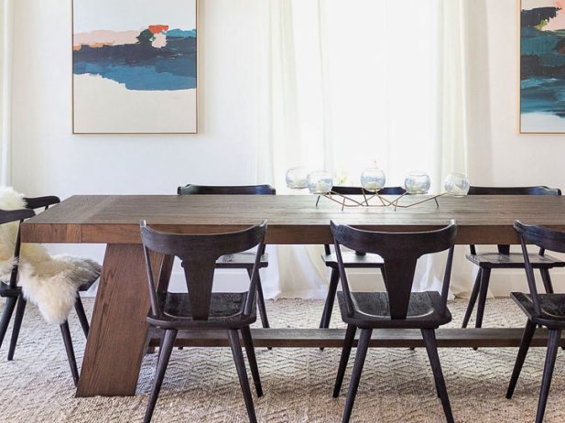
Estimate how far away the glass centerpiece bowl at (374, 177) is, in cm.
384.4
